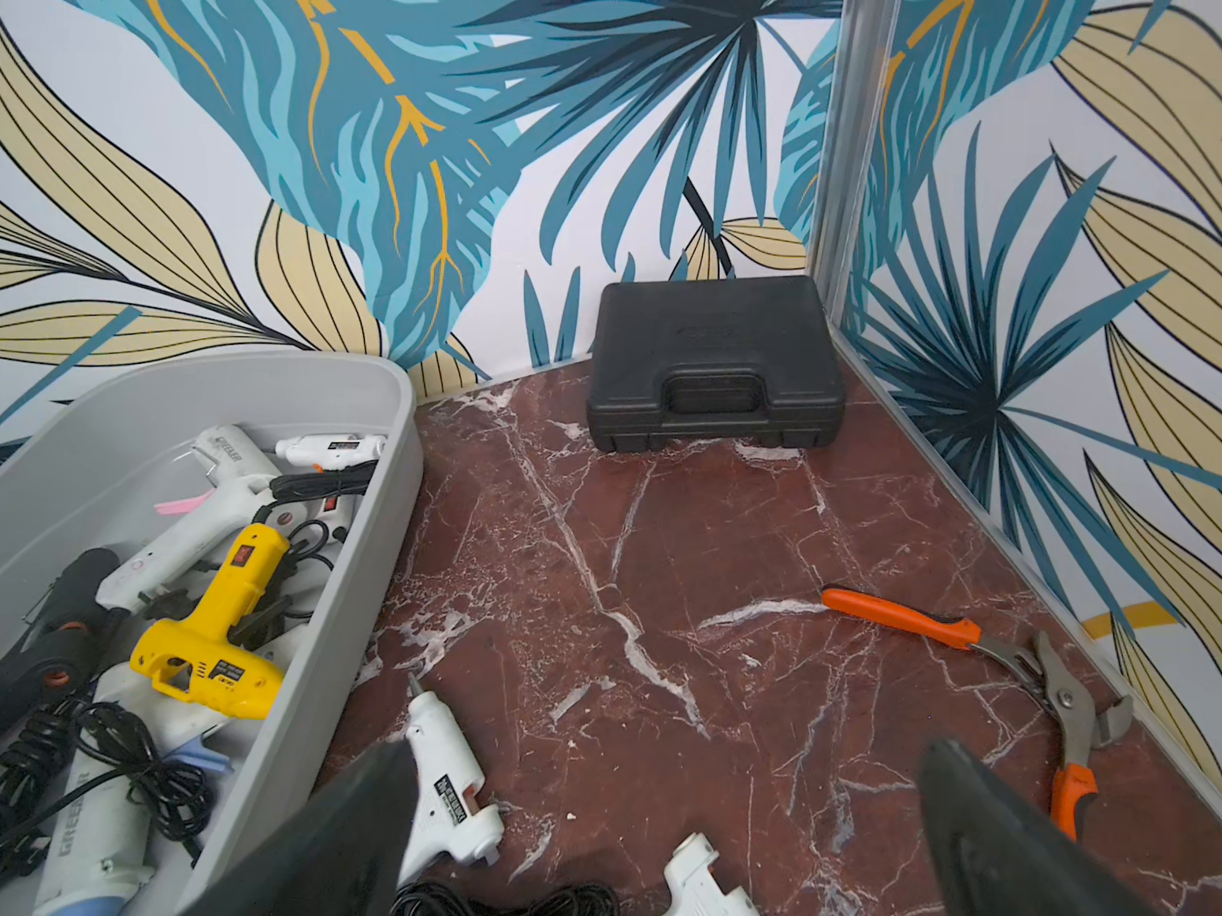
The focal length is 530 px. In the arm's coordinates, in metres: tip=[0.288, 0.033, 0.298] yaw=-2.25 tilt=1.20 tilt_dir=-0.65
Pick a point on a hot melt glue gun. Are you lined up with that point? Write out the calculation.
Hot melt glue gun: pixel (189, 658)
Spot straight below the gripper: (700, 914)
Error right in the picture ≈ -0.334 m
Error up in the picture ≈ 0.121 m
Picture right, in the arm's axes = (cos(yaw), sin(yaw)) = (cos(-2.25), sin(-2.25)) = (-0.628, -0.778)
Picture up, in the arm's axes = (-sin(yaw), cos(yaw)) = (0.778, -0.628)
Move = error right × picture right + error up × picture up = -0.334 × (-0.628, -0.778) + 0.121 × (0.778, -0.628) = (0.304, 0.184) m
New position = tip + move = (0.288, 0.033) + (0.304, 0.184) = (0.592, 0.217) m
Distance to move = √(0.304² + 0.184²) = 0.355 m
Lined up (within 0.02 m)? 0.355 ≥ 0.02, so no
